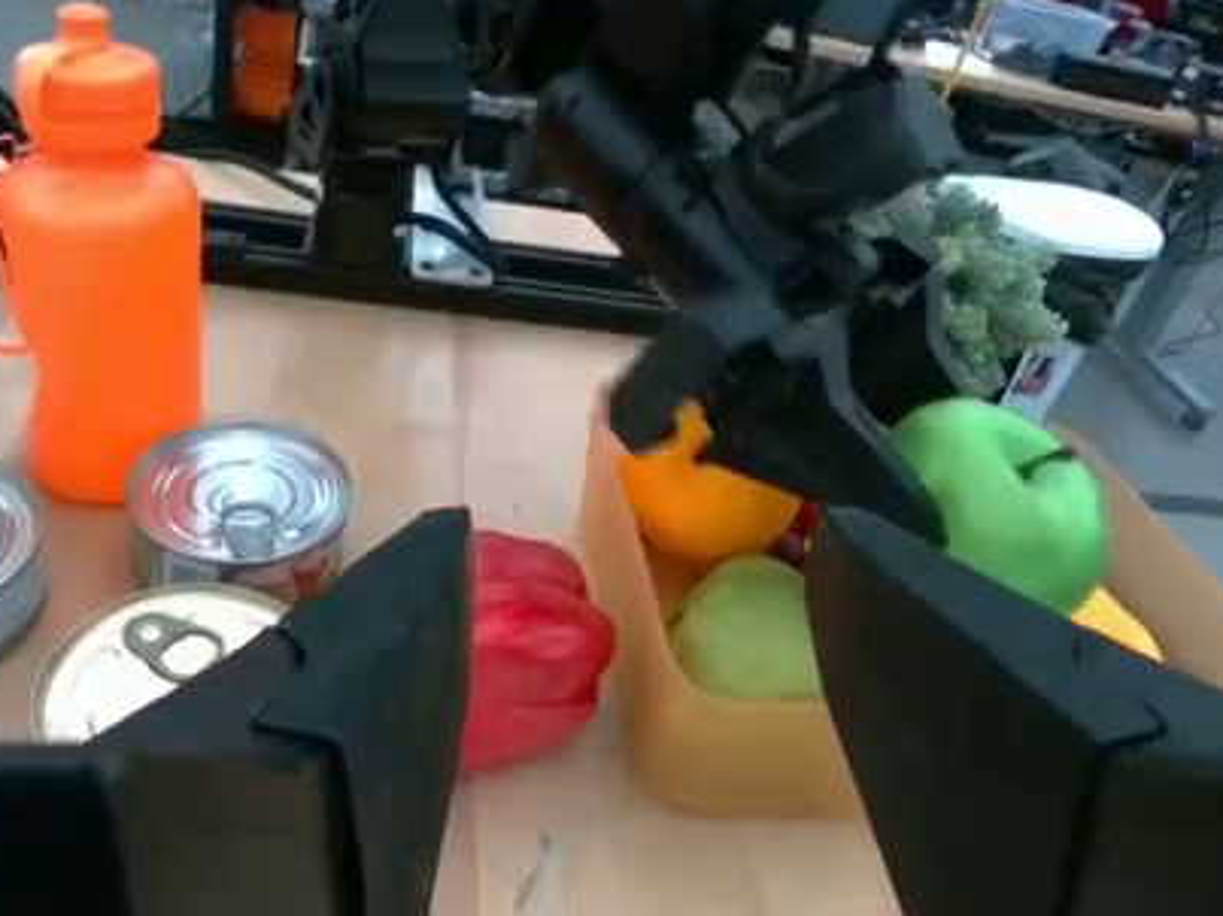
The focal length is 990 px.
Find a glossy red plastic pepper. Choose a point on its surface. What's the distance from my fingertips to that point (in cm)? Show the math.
Where the fingertips would meet: pixel (638, 544), depth: about 10.9 cm
Glossy red plastic pepper: pixel (541, 629), depth: about 31.7 cm
Ahead = object depth - fingertip depth = 31.7 - 10.9 = 20.8 cm
Right of the fingertips: about -1.1 cm
Down from the fingertips: about 6.3 cm
Total distance = sqrt(ahead^2 + right^2 + down^2) = sqrt(20.8^2 + (-1.1)^2 + 6.3^2) = 21.8 cm
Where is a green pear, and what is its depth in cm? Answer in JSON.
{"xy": [741, 638], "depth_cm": 32.4}
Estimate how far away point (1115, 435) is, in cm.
248.4
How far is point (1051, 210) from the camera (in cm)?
189.3
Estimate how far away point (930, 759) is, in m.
0.078
